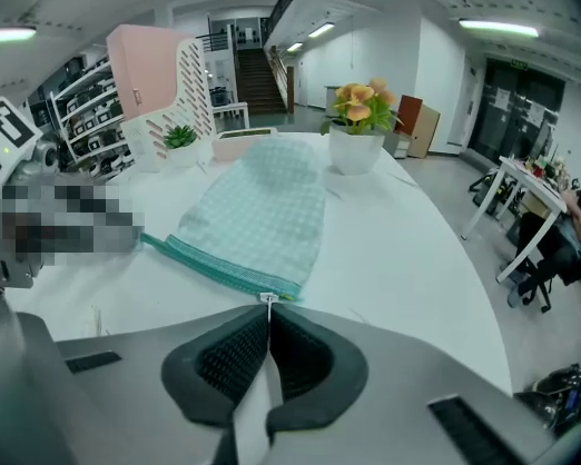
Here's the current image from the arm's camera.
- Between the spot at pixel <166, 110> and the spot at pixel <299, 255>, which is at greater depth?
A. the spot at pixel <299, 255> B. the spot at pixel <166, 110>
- B. the spot at pixel <166, 110>
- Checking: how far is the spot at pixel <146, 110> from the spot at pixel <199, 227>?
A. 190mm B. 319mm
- B. 319mm
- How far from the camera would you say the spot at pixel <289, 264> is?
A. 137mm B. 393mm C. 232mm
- A. 137mm
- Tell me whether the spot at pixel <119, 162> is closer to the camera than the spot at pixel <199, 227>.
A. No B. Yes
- A. No
